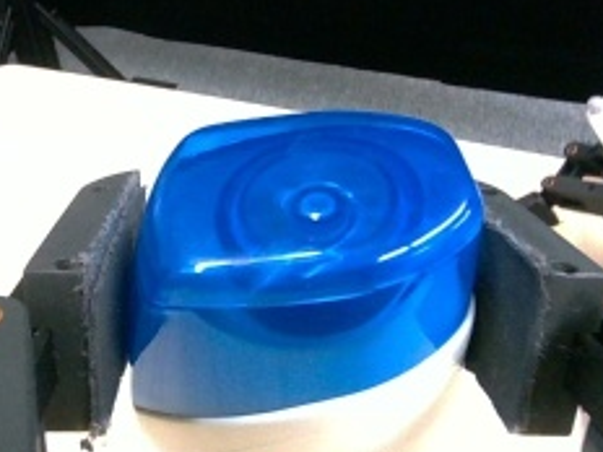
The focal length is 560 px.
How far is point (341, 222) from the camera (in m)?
0.076
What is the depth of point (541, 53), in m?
1.142
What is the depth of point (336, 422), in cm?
7.6
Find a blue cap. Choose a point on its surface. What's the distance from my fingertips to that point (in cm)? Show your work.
Where the fingertips would meet: at (287, 209), depth ≈ 11.2 cm
Blue cap: at (310, 227), depth ≈ 7.5 cm
Forward = object depth - fingertip depth = 7.5 - 11.2 = -3.7 cm
Right of the fingertips ≈ 0.0 cm
Down from the fingertips ≈ 0.0 cm
Straight-line distance = sqrt(forward^2 + right^2 + down^2) = sqrt((-3.7)^2 + 0.0^2 + 0.0^2) = 3.7 cm
